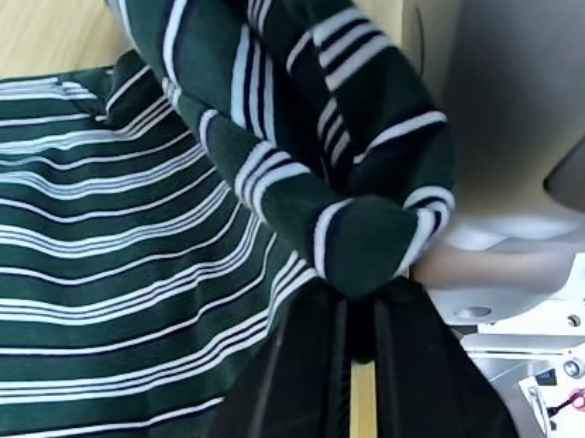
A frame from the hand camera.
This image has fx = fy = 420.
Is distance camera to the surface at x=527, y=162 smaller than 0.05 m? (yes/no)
No
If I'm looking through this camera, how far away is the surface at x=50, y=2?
Its depth is about 0.34 m.
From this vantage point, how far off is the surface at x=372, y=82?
Maybe 0.08 m.
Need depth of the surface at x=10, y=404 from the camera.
0.19 m from the camera.
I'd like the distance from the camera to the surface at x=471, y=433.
0.05 m or so.
